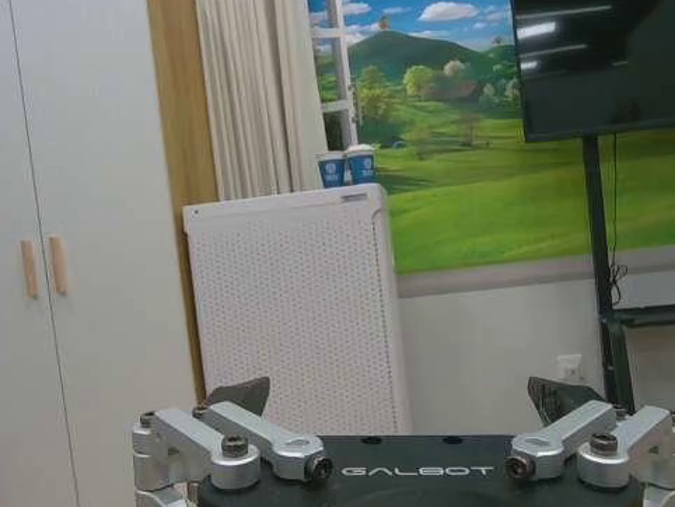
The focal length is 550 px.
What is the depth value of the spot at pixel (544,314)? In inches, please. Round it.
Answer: 73 in
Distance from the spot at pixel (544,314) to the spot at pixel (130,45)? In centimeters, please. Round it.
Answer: 153 cm
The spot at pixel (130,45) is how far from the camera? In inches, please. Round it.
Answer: 61 in
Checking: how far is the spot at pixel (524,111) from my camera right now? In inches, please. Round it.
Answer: 64 in
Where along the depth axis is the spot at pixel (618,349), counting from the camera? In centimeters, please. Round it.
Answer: 159 cm
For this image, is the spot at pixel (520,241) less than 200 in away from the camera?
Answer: Yep
